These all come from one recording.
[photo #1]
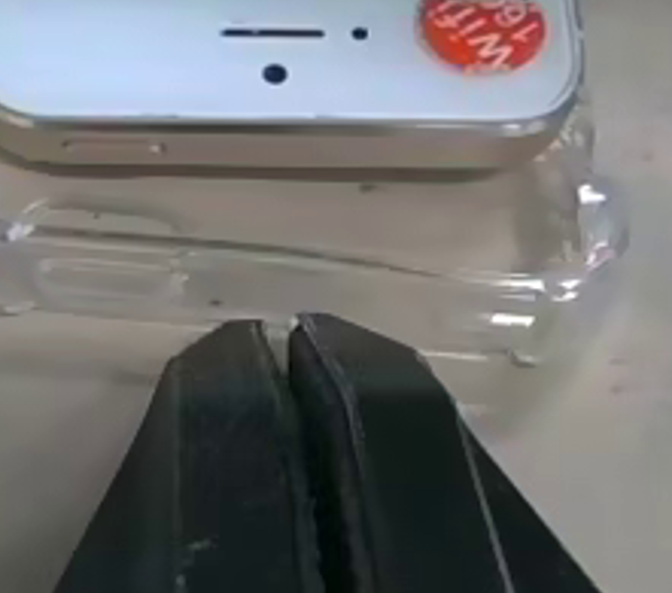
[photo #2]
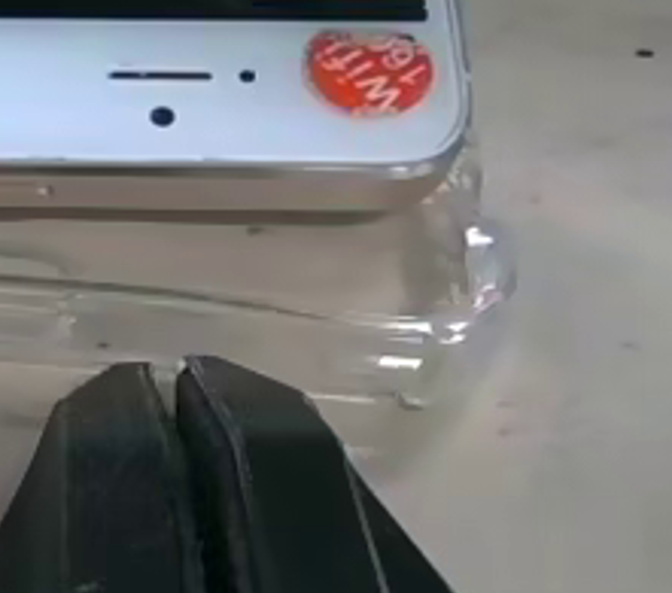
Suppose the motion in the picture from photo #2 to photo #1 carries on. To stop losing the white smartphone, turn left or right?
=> right
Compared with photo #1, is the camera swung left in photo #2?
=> no
